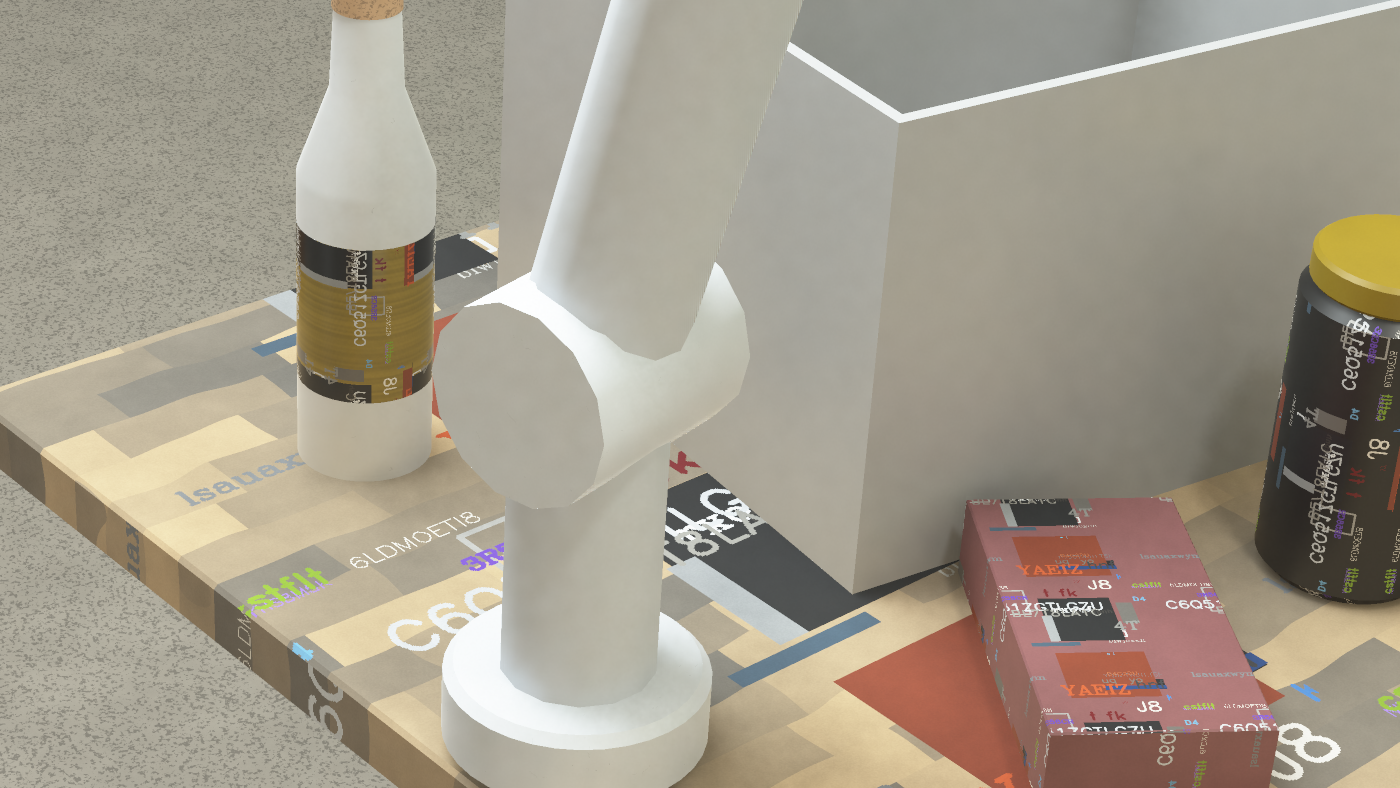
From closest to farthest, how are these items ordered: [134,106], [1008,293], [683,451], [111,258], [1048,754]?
1. [1048,754]
2. [1008,293]
3. [683,451]
4. [111,258]
5. [134,106]

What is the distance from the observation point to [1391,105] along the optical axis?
138.2cm

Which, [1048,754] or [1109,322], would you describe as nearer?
[1048,754]

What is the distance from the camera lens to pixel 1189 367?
138.6 cm

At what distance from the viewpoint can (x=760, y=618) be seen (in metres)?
1.309

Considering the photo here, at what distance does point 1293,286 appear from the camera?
140.1 centimetres

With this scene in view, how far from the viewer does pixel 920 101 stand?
1634 mm

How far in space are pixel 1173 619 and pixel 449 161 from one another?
213.3 cm

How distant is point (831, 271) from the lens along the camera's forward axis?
1285 mm

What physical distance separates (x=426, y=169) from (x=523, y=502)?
0.803 feet

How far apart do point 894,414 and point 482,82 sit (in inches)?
88.67

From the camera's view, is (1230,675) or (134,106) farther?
(134,106)

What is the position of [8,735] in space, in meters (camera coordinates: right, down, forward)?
(-0.530, 0.262, 2.401)

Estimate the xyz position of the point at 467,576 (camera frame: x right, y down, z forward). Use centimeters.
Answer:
(-9.8, 7.7, 132.4)

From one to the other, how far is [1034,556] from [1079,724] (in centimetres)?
11.7

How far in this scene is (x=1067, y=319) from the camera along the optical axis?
4.352ft

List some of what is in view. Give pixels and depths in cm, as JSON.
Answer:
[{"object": "box", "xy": [1112, 646], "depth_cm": 123.9}]

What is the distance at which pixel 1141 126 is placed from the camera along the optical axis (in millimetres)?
1298
